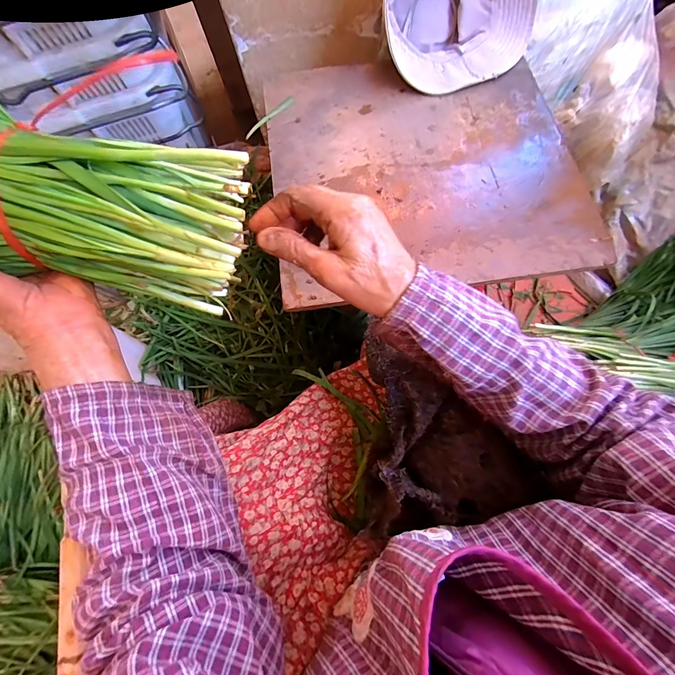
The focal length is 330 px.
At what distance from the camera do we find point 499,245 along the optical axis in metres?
0.442

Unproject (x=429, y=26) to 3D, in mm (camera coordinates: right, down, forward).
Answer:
(172, -580, 612)

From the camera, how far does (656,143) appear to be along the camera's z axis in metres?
0.773

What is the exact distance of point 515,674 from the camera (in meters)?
0.136

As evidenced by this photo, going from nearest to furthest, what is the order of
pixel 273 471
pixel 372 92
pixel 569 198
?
pixel 273 471 → pixel 569 198 → pixel 372 92

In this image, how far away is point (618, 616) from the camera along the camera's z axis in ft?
0.532

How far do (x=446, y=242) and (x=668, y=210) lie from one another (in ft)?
2.279

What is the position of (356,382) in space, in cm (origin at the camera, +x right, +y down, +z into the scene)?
(2.6, 6.2, 44.9)

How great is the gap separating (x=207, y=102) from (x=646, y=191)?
1.325 m

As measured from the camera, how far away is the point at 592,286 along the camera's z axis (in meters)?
0.815

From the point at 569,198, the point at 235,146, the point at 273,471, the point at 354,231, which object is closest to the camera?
the point at 354,231

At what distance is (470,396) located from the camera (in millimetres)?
279

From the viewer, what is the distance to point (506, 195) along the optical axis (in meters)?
0.469

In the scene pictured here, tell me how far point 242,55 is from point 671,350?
912mm

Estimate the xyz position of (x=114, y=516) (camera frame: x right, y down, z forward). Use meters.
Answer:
(-0.155, 0.124, 0.227)

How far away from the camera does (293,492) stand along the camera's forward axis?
14.69 inches

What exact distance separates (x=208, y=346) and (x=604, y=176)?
875mm

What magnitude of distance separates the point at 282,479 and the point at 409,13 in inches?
31.75

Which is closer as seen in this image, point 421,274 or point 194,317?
point 421,274

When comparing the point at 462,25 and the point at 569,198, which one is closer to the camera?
the point at 569,198

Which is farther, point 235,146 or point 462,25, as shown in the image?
point 235,146

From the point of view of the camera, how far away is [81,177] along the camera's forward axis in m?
0.200

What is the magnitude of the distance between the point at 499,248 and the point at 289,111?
1.293ft
